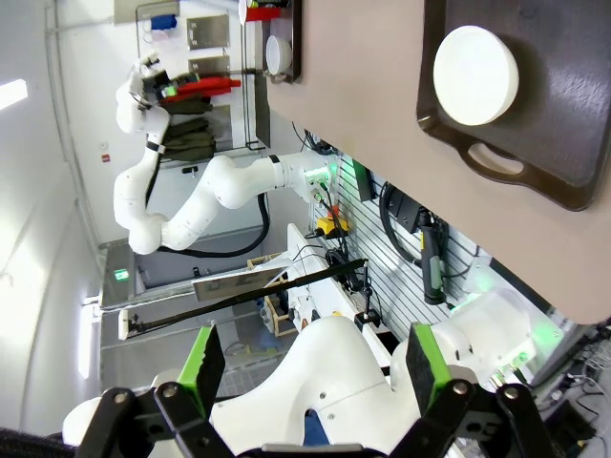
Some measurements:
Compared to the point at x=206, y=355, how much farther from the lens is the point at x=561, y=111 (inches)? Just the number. 5.8
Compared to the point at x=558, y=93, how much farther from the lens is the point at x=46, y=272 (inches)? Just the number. 93.1
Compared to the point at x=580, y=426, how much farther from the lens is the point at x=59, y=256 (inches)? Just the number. 99.6
